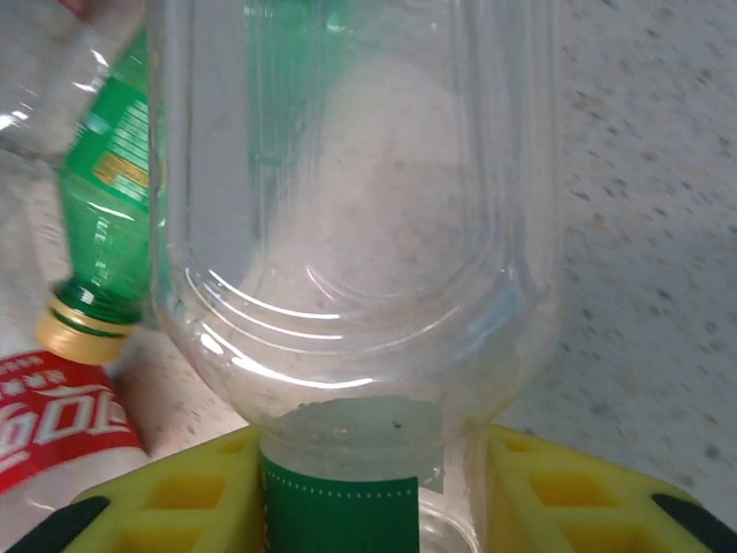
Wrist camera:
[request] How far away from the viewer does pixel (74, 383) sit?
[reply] Approximately 16.3 centimetres.
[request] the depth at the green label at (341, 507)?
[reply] That's 6.3 centimetres.
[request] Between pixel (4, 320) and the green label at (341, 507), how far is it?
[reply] 25.4 centimetres or so.
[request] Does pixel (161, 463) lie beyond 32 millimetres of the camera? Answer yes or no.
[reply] Yes
